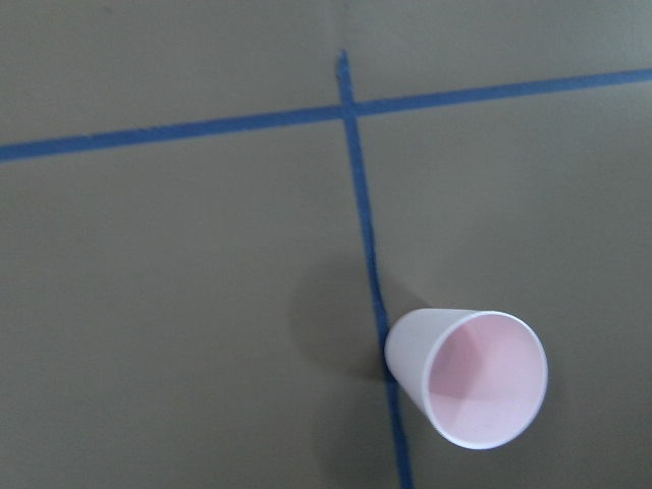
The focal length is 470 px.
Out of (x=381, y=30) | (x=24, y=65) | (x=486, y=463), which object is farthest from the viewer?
(x=486, y=463)

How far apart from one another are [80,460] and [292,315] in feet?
0.511

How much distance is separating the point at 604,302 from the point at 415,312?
16.5 cm

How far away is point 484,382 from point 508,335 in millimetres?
41

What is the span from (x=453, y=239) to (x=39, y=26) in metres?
0.298

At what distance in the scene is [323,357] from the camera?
32.3 cm

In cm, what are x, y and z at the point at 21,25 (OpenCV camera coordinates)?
(-17.9, -13.0, 27.7)

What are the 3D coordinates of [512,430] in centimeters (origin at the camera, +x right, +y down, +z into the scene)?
(10.4, 10.2, 26.4)

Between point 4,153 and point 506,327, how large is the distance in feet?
1.026

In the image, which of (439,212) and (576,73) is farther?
(576,73)

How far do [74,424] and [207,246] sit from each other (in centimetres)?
13.4

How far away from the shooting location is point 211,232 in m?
0.304

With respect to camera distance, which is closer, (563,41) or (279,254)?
(279,254)

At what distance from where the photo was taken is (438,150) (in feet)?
1.112

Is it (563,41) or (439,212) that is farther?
(563,41)

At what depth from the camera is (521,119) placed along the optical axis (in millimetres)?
355

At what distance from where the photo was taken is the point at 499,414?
11.10 inches

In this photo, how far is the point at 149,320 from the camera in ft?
0.973

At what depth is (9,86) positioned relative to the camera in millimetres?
276

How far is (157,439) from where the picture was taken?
29.8 centimetres

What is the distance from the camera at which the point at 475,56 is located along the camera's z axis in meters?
0.345

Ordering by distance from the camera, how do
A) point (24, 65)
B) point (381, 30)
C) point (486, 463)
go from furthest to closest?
point (486, 463), point (381, 30), point (24, 65)

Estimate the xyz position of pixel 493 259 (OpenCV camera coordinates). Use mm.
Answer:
(124, 9, 351)
